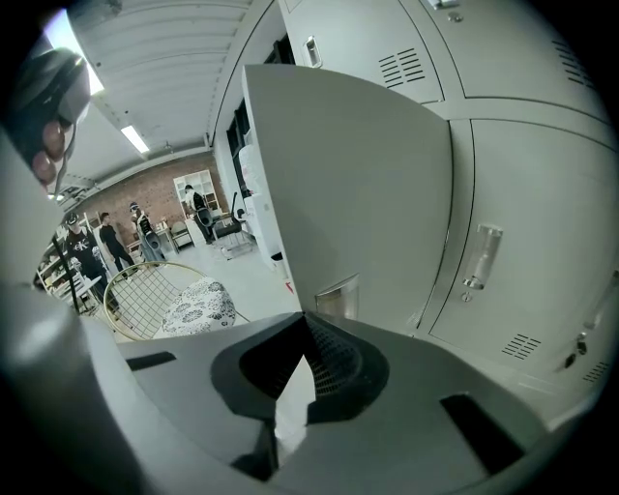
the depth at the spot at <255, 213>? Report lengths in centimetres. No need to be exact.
134 cm.
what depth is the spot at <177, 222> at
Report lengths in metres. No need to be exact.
3.32 m.
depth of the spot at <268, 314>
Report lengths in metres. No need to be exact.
1.13 m.
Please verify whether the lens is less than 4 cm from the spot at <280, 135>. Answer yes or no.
No.
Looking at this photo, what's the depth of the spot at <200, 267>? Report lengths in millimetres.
2179 mm.
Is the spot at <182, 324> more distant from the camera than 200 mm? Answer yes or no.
Yes.
